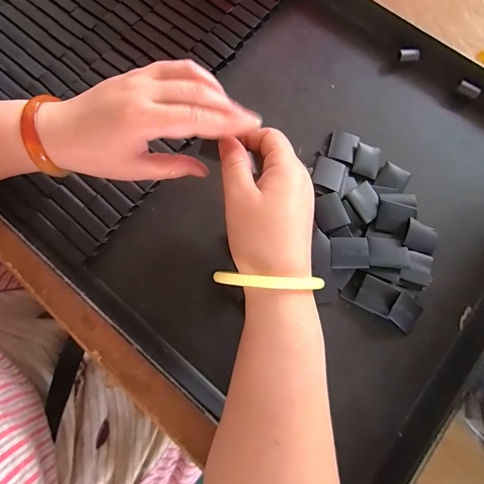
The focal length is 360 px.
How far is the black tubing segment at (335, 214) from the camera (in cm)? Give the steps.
Edges: (321, 195), (337, 231)
True size ≈ 3.4 cm
Size in pixels = √((337 − 321)² + (231 − 195)²) = 39 px
Depth = focal length × true size / size in pixels = 360 × 3.4 / 39 = 31.4 cm
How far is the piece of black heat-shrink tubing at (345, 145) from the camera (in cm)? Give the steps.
Edges: (347, 132), (338, 161)
True size ≈ 2.9 cm
Size in pixels = √((347 − 338)² + (161 − 132)²) = 30 px
Depth = focal length × true size / size in pixels = 360 × 2.9 / 30 = 34.8 cm
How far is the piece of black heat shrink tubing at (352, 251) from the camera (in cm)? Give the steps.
Edges: (330, 253), (369, 253)
True size ≈ 3.3 cm
Size in pixels = 369 − 330 = 39 px
Depth = focal length × true size / size in pixels = 360 × 3.3 / 39 = 30.5 cm
